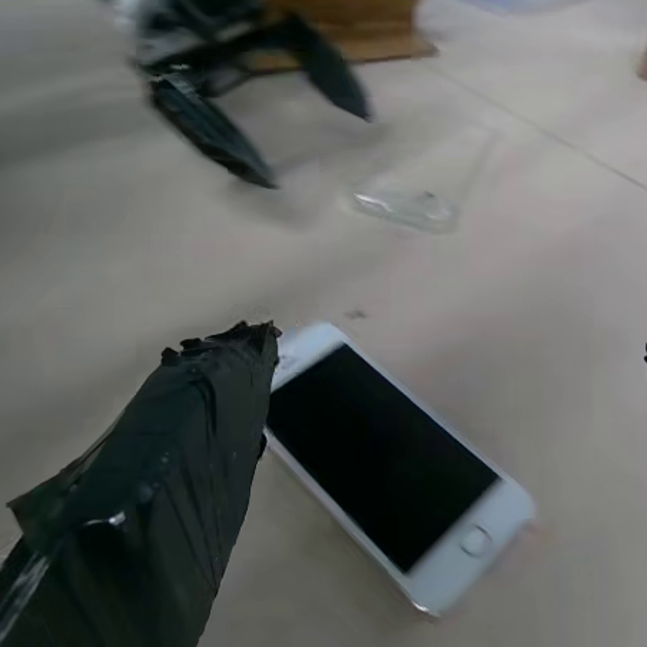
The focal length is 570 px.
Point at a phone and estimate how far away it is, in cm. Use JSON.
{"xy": [395, 463], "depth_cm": 20.8}
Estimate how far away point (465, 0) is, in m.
0.531
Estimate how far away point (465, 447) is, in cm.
21.4
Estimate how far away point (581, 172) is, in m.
0.355
